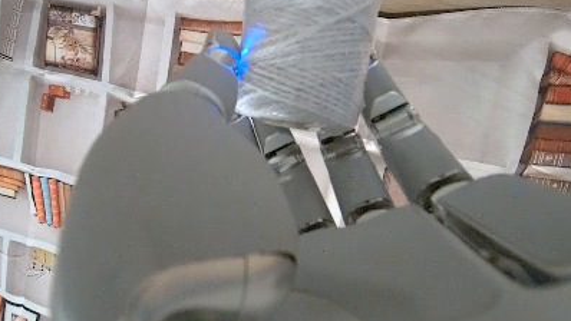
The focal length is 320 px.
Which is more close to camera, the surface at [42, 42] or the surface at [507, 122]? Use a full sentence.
Of the surface at [507, 122] and the surface at [42, 42], the one nearer the lens is the surface at [507, 122].
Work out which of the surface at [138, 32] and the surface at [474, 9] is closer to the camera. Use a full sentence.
Of the surface at [474, 9] and the surface at [138, 32], the one nearer the lens is the surface at [474, 9].
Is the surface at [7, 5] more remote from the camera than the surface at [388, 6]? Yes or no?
yes
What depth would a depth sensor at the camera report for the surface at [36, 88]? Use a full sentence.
The surface at [36, 88] appears at a camera distance of 60.4 centimetres.
